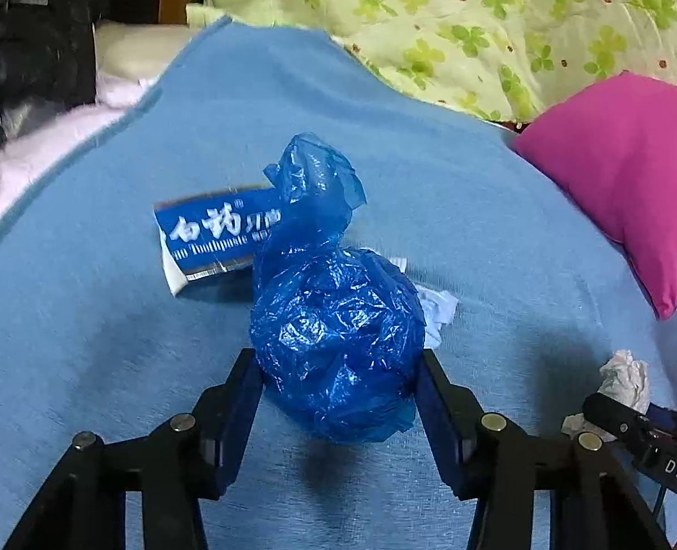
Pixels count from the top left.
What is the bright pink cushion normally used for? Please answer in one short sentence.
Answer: It is normally used to support the head or body comfortably while resting.
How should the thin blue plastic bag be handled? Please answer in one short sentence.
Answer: It should be gripped gently so that the thin plastic does not tear.
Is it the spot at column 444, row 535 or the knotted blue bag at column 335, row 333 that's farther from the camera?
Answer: the spot at column 444, row 535
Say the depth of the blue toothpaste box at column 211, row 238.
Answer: 17.1 centimetres
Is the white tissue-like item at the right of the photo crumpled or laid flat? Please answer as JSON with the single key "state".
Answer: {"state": "crumpled"}
